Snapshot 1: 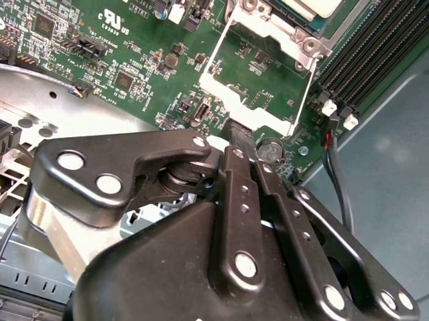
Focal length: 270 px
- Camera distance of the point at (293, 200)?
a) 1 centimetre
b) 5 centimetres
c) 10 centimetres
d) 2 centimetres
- c
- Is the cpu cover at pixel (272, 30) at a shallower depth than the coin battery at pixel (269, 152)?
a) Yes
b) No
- a
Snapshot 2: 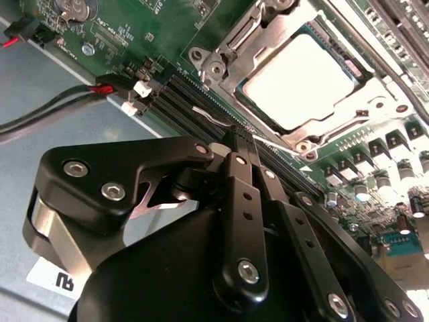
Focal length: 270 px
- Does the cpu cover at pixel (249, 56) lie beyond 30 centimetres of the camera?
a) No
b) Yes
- a
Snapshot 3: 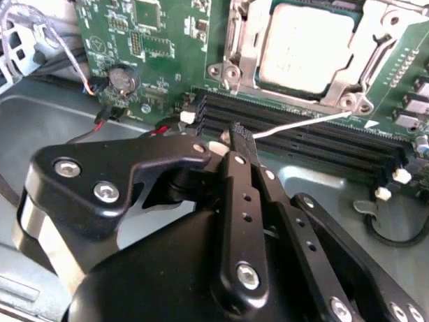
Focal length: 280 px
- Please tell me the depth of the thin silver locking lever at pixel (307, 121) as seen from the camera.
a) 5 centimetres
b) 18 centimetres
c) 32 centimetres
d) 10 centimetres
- b
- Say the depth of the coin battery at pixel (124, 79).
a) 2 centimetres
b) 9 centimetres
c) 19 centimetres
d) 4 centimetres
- c
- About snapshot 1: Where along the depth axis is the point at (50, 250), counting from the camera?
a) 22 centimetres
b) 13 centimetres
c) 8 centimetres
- c
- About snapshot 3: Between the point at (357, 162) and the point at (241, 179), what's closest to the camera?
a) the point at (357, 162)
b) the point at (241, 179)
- b
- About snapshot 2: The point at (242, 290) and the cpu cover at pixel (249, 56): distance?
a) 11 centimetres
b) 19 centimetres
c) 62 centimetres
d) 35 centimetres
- a
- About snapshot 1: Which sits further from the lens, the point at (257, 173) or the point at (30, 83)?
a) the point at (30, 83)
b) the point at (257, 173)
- a
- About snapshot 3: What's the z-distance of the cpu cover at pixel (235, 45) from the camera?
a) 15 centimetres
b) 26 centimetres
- a
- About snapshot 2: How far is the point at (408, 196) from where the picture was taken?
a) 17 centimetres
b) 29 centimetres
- a
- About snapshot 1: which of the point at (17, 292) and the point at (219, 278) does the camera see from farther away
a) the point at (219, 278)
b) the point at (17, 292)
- b
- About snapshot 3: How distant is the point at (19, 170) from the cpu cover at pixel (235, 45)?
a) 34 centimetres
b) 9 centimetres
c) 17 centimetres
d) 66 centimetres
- c
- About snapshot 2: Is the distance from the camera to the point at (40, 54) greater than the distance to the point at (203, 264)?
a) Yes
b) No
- a
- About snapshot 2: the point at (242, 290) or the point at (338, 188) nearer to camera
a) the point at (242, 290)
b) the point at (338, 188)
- a
